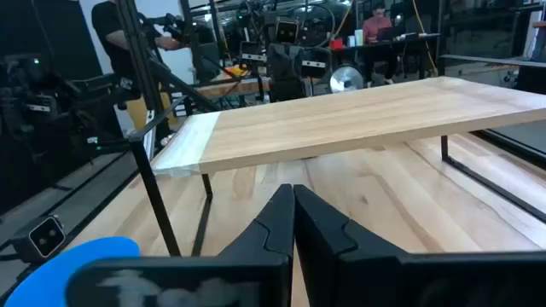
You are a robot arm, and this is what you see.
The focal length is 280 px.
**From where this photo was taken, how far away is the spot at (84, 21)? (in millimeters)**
2318mm from the camera.

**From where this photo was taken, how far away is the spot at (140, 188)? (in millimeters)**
563mm from the camera.

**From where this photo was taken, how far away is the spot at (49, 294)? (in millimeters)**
297mm from the camera.

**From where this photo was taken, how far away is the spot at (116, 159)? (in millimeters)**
803mm from the camera.

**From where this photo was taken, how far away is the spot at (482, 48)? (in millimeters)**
4534mm from the camera.

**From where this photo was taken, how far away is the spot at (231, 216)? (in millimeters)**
426mm from the camera.

